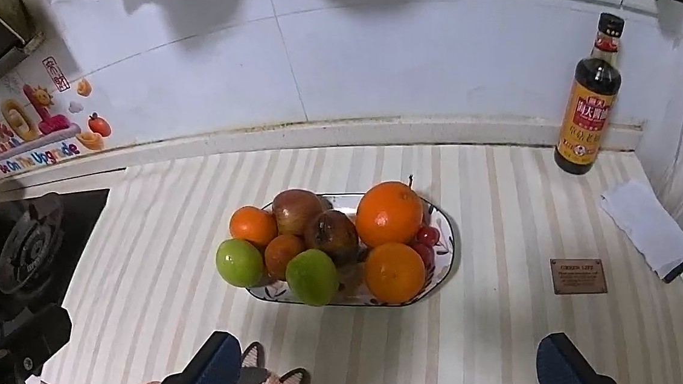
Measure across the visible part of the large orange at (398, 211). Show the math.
Real size ≈ 7.7 cm
Opposite edges: (356, 216), (423, 209)
Size in the image = √((423 − 356)² + (216 − 209)²) = 67 px
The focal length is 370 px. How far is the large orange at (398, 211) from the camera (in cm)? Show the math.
Distance from the camera = focal length × real size ÷ size in the image = 370 × 7.7 ÷ 67 = 42.5 cm
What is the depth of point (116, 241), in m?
0.530
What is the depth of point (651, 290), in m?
0.396
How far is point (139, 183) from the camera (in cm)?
60.4
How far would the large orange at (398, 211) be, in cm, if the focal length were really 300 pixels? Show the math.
Distance from the camera = focal length × real size ÷ size in the image = 300 × 7.7 ÷ 67 = 34.5 cm
